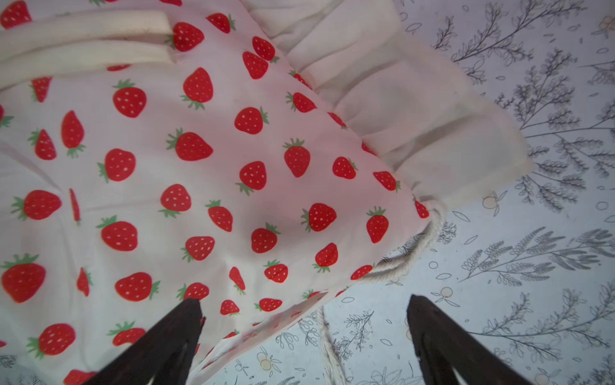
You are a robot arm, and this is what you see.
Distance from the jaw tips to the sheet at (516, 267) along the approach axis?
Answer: 6.3 cm
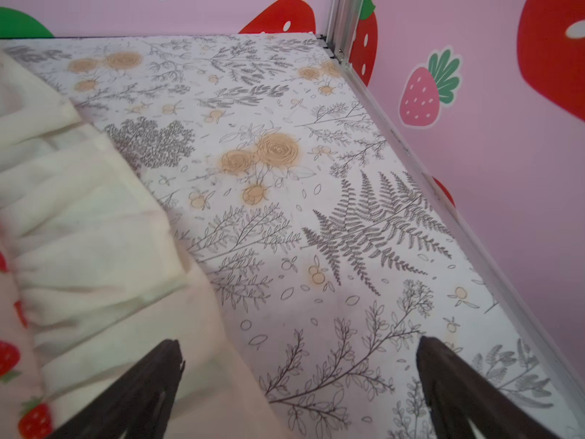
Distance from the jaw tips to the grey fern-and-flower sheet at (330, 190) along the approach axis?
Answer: 14.7 cm
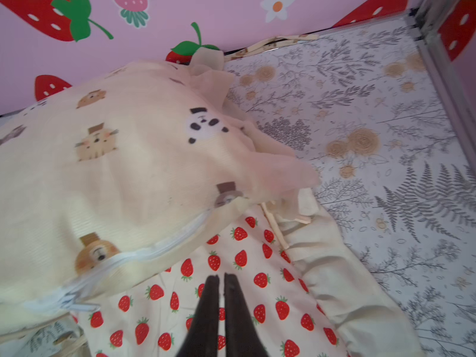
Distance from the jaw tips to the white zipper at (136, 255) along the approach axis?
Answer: 2.9 cm
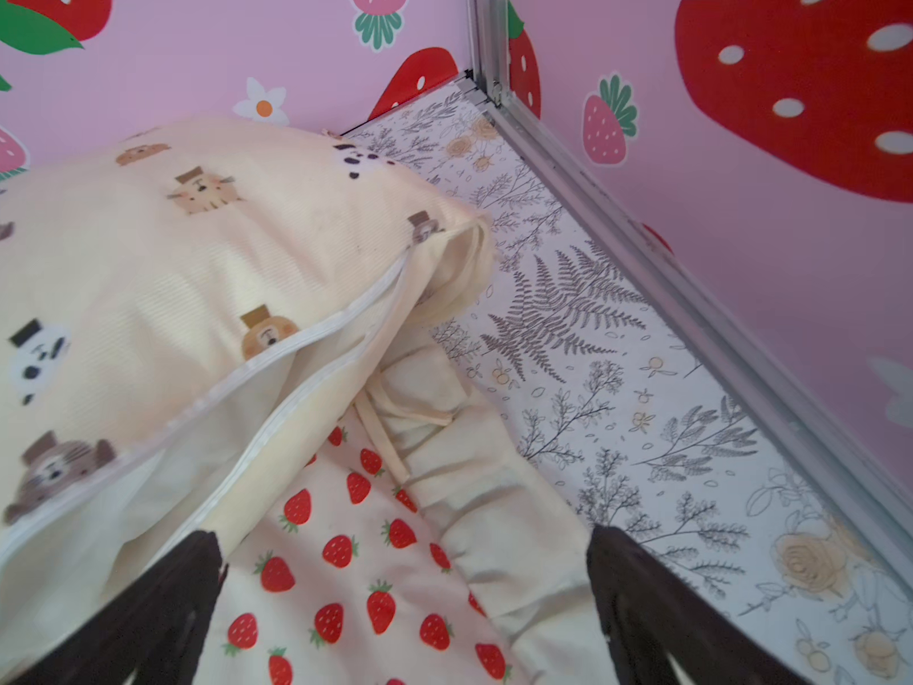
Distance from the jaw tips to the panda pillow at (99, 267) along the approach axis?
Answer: 10.4 cm
